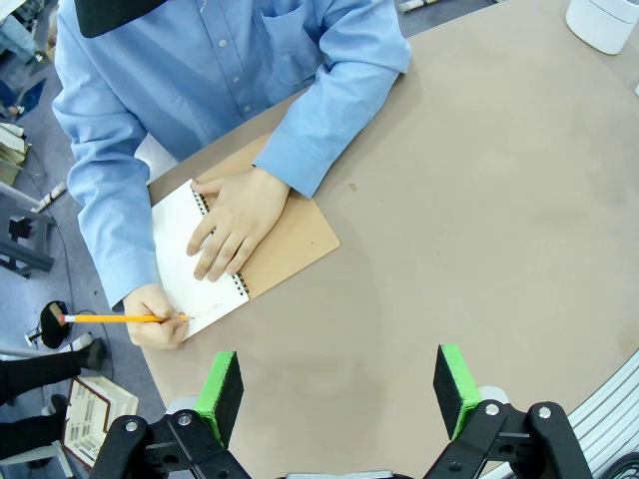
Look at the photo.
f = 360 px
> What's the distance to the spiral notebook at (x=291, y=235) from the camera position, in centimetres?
47.4 cm
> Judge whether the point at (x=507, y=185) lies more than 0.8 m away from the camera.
Nope
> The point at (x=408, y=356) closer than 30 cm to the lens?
Nope
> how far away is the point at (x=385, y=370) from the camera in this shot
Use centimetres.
40.9 cm
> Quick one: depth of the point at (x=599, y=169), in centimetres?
41.4 cm
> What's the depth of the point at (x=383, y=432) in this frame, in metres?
0.389 m
